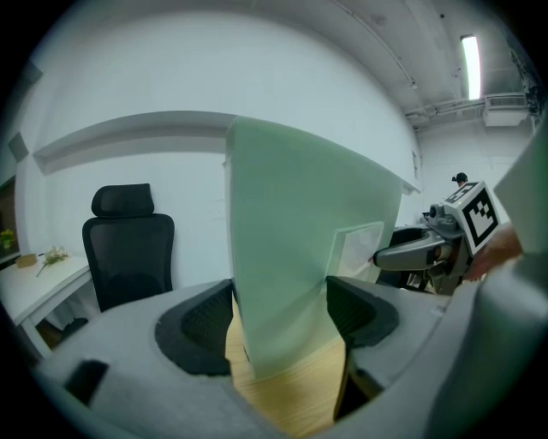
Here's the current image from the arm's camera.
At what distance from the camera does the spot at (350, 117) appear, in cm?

about 81.3 cm

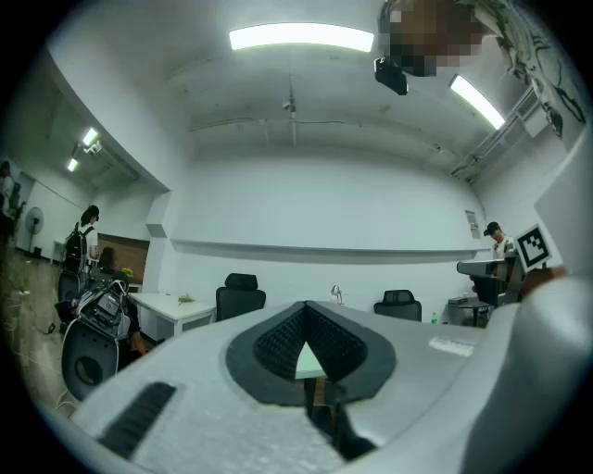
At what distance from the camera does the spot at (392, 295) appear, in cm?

about 128.9 cm

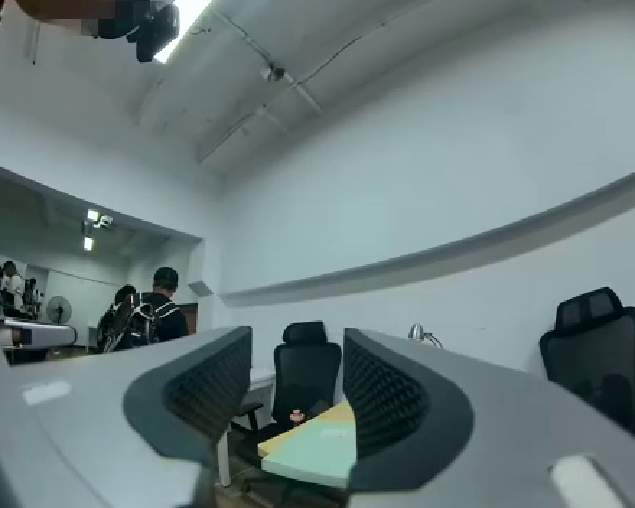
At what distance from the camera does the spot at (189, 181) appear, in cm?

about 228.6 cm

